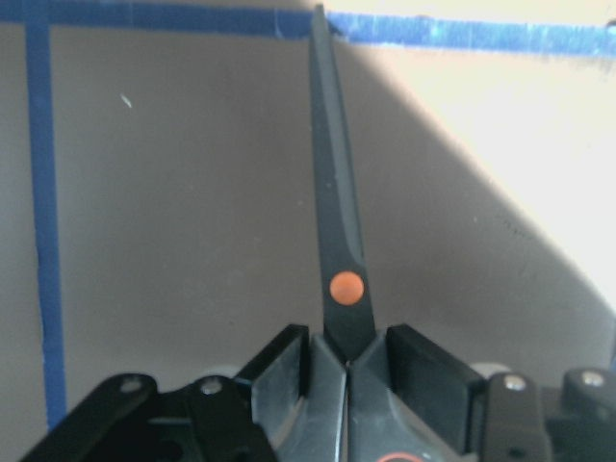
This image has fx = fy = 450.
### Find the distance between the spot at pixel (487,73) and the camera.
approx. 16.4 centimeters

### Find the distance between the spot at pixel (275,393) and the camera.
approx. 11.8 centimeters

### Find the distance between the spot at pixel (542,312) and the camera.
approx. 17.7 centimeters

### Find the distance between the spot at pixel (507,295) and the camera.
approx. 17.6 centimeters

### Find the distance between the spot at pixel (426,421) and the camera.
approx. 12.3 centimeters

